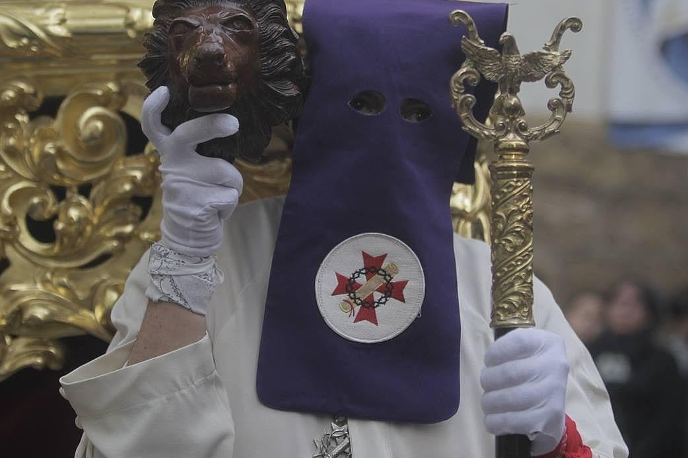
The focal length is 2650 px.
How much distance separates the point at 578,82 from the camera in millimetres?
14805

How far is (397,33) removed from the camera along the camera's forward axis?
12.5ft

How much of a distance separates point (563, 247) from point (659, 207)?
2.54ft

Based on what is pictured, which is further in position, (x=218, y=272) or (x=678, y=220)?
(x=678, y=220)

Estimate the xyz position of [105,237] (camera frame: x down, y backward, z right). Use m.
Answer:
(0.01, -4.27, -0.38)

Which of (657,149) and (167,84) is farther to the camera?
(657,149)

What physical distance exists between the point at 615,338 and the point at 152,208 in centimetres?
547

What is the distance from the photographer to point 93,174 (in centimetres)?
429

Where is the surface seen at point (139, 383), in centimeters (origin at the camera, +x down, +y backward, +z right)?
(20, -342, -26)

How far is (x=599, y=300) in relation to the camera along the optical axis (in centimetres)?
1063

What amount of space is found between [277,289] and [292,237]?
0.26ft

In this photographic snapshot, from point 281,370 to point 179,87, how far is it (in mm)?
445

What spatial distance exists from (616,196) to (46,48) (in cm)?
1106

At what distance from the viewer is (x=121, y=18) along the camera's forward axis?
164 inches

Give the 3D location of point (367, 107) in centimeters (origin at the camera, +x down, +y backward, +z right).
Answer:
(-18, -381, 3)

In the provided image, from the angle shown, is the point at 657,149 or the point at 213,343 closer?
the point at 213,343

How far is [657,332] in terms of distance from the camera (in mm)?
9854

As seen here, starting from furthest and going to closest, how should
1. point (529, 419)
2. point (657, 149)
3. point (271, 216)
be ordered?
point (657, 149)
point (271, 216)
point (529, 419)

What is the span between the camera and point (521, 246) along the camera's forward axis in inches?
131

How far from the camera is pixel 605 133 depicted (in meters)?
15.0

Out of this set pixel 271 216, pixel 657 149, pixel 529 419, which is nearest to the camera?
pixel 529 419

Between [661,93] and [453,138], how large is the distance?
36.9ft

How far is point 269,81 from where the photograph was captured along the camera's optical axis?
3.56m
